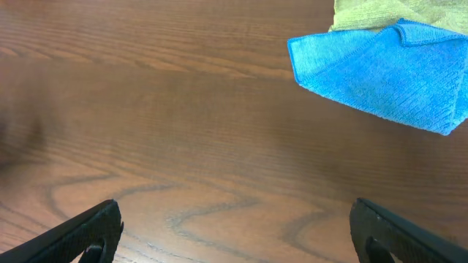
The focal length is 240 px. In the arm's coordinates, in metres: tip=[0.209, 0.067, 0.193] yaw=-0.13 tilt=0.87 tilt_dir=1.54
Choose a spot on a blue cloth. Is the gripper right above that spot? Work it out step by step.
Blue cloth: pixel (390, 72)
Going straight down, the gripper lands at: (251, 232)
Error right in the picture ≈ 0.194 m
Error up in the picture ≈ 0.198 m
Picture right, in the arm's axes = (cos(yaw), sin(yaw)) = (cos(-0.13), sin(-0.13)) = (0.992, -0.130)
Picture up, in the arm's axes = (-sin(yaw), cos(yaw)) = (0.130, 0.992)
Move = error right × picture right + error up × picture up = 0.194 × (0.992, -0.130) + 0.198 × (0.130, 0.992) = (0.218, 0.171) m
New position = tip + move = (0.209, 0.067) + (0.218, 0.171) = (0.427, 0.238) m
Length of the move = √(0.218² + 0.171²) = 0.277 m
Lined up (within 0.02 m)? 0.277 ≥ 0.02, so no
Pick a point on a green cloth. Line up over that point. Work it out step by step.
Green cloth: pixel (360, 14)
Going straight down, the gripper lands at: (251, 232)
Error right in the picture ≈ 0.167 m
Error up in the picture ≈ 0.291 m
Picture right, in the arm's axes = (cos(yaw), sin(yaw)) = (cos(-0.13), sin(-0.13)) = (0.992, -0.130)
Picture up, in the arm's axes = (-sin(yaw), cos(yaw)) = (0.130, 0.992)
Move = error right × picture right + error up × picture up = 0.167 × (0.992, -0.130) + 0.291 × (0.130, 0.992) = (0.203, 0.267) m
New position = tip + move = (0.209, 0.067) + (0.203, 0.267) = (0.412, 0.334) m
Length of the move = √(0.203² + 0.267²) = 0.335 m
Lined up before moving (within 0.02 m)? 0.335 ≥ 0.02, so no
